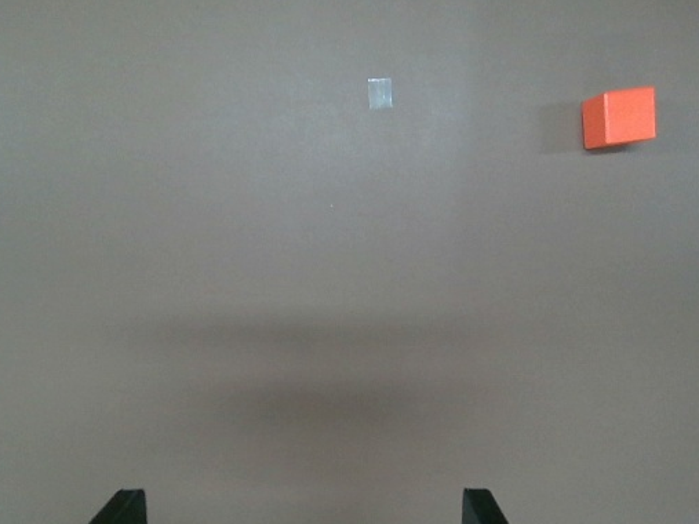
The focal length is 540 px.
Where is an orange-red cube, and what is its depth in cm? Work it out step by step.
Position in the image: (618, 116)
Edge pixels: (616, 89), (622, 144)
Span in the image = sqrt((622 - 616)^2 + (144 - 89)^2) = 55 px
Real span: about 5.3 cm
Depth = focal length * real span / span in the image = 540 * 5.3 / 55 = 52.0 cm
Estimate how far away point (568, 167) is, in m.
0.571
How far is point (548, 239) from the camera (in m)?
0.584
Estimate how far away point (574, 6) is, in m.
0.542
